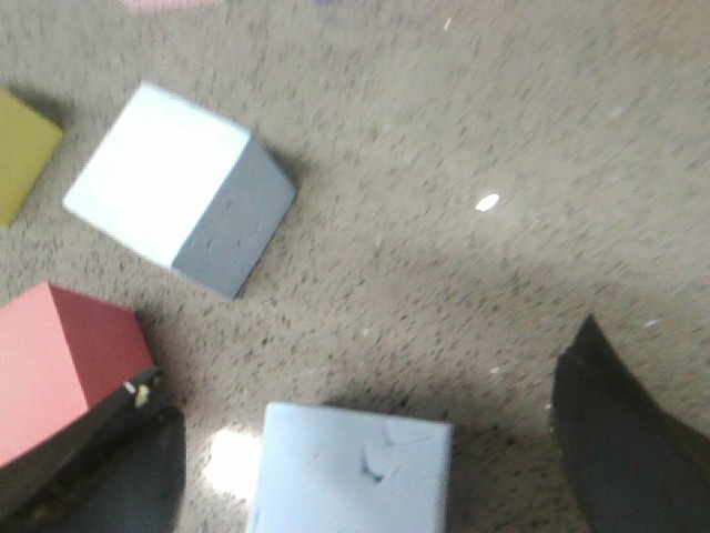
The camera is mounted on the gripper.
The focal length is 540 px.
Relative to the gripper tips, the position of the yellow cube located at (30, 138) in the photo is higher.
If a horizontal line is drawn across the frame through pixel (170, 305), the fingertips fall below it.
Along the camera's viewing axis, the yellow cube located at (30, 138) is 29.0 cm out.
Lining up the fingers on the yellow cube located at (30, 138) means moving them 17.4 cm to the left and 2.6 cm up.
